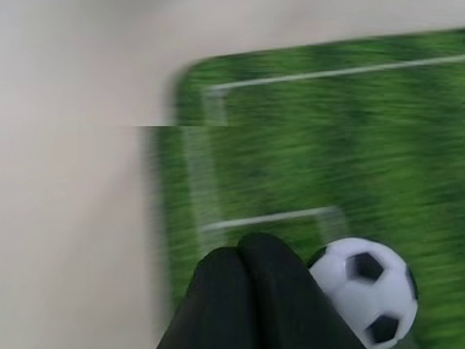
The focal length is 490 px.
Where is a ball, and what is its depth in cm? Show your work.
Location: (366, 292)
Endpoints: (332, 243), (408, 332)
Span in pixels = √((408 − 332)² + (332 − 243)²) = 117 px
Physical span ≈ 2.5 cm
Distance from the camera = focal length × physical span ÷ span in pixels = 490 × 2.5 ÷ 117 = 10.5 cm
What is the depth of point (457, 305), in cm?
11.2
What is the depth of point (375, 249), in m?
0.099
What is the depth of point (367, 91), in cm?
14.8
